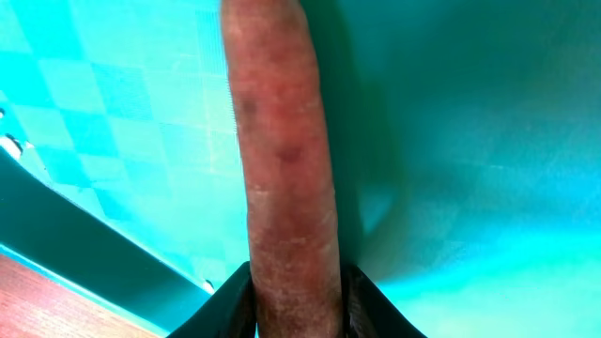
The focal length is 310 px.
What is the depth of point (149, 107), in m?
0.072
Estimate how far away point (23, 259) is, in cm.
8.6
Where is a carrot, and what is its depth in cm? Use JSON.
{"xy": [269, 52], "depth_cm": 5.7}
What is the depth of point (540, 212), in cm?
7.4
